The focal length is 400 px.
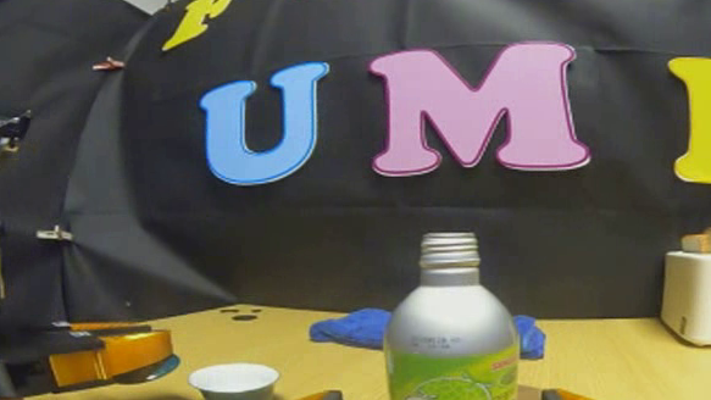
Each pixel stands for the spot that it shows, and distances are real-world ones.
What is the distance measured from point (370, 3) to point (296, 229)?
53.4 cm

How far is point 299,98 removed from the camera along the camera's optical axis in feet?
2.417

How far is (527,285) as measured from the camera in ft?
1.971

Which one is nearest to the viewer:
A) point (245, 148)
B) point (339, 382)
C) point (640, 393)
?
point (640, 393)

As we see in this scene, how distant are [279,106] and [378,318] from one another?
493 mm

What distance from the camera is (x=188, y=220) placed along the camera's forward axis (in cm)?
85.6

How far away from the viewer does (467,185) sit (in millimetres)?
628

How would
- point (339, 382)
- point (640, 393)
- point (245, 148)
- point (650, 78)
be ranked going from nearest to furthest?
point (640, 393) → point (339, 382) → point (650, 78) → point (245, 148)

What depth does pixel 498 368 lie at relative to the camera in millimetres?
155

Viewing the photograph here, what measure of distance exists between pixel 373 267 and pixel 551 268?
0.317 metres

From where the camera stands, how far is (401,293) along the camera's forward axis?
68.1 cm

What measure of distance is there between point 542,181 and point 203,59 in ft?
2.667

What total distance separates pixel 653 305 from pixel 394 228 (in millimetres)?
498

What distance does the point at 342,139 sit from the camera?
709 millimetres

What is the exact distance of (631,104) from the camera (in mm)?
513

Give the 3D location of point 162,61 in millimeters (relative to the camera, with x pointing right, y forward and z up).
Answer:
(-538, 905, 435)

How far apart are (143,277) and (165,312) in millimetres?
104

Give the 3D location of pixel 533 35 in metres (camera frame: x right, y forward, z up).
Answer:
(0.288, 0.584, 0.343)

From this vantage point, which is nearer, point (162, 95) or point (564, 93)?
point (564, 93)

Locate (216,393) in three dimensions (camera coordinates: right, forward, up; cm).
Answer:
(-12.6, 27.5, -17.2)

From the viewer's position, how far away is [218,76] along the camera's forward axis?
823 mm

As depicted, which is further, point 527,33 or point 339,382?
point 527,33

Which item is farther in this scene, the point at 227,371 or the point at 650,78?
the point at 650,78
